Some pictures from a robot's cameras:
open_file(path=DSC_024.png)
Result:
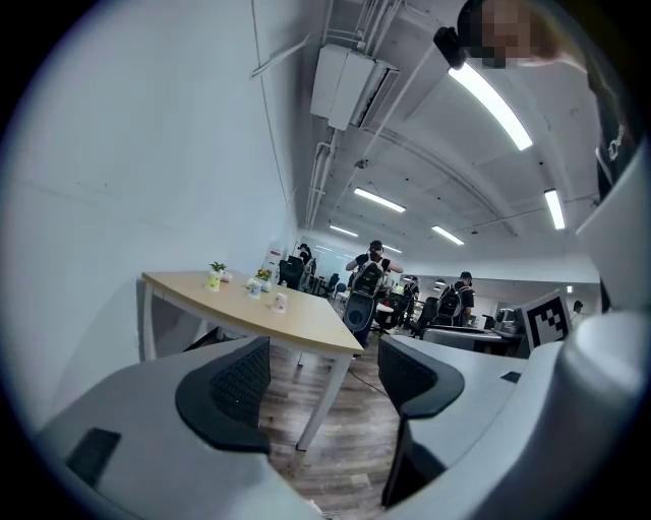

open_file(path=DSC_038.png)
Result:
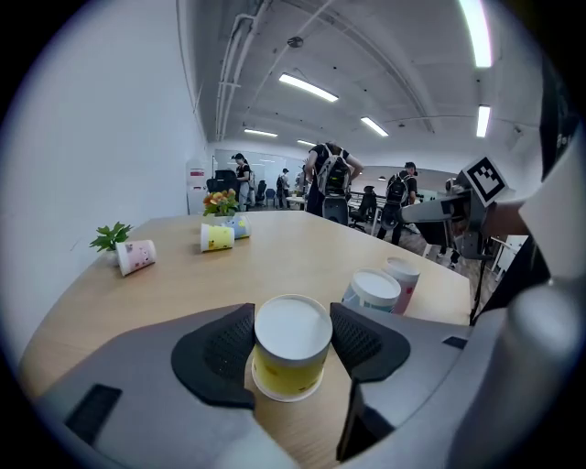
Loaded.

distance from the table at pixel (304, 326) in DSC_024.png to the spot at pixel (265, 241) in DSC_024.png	2.2 m
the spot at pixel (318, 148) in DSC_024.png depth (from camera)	2.1 m
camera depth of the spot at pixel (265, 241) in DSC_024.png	2.5 m
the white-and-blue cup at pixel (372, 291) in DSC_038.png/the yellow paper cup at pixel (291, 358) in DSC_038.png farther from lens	The white-and-blue cup
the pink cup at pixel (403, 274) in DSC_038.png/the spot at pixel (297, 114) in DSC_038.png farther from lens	The spot at pixel (297, 114) in DSC_038.png
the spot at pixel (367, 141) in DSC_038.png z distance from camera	4.4 m
